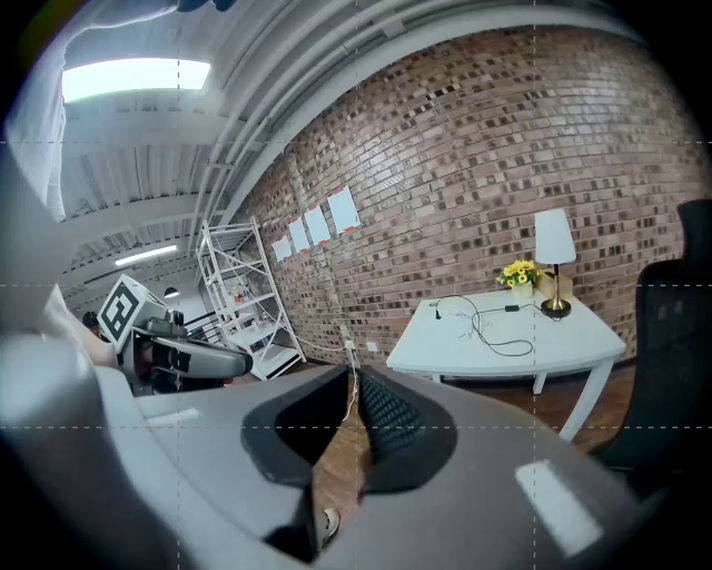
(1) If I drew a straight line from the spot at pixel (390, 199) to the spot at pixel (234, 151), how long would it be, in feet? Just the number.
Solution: 5.4
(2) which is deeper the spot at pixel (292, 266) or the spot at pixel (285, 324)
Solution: spot at pixel (285, 324)
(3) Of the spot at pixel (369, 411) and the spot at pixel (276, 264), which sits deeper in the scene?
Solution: spot at pixel (276, 264)
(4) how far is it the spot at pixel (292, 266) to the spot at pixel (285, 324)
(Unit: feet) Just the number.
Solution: 2.6
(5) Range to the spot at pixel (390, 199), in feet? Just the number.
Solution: 3.2
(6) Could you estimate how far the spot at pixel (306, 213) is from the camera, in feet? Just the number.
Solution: 4.5
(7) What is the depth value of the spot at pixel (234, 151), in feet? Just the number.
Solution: 3.9
